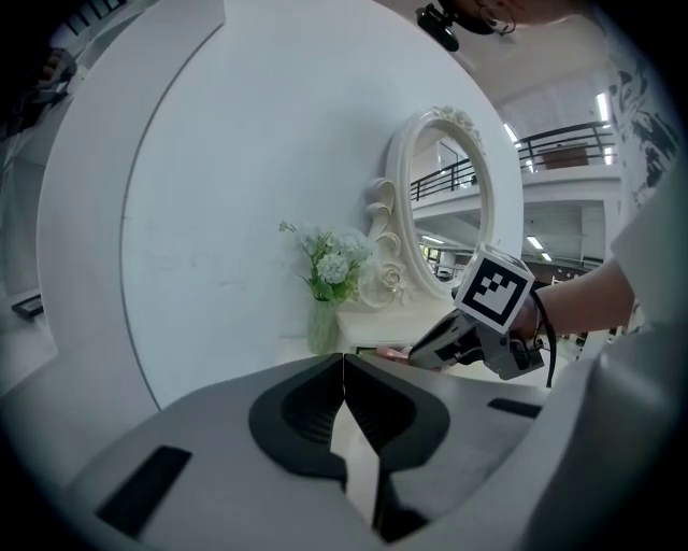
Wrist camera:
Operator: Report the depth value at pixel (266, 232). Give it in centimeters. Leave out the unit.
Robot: 34.2
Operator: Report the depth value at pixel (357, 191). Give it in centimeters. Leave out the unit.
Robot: 38.4
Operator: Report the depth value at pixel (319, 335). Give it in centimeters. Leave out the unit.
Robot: 32.7
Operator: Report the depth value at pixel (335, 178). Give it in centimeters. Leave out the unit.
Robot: 36.3
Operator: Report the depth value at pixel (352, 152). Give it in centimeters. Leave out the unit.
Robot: 35.7
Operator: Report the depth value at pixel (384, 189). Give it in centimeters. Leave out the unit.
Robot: 34.6
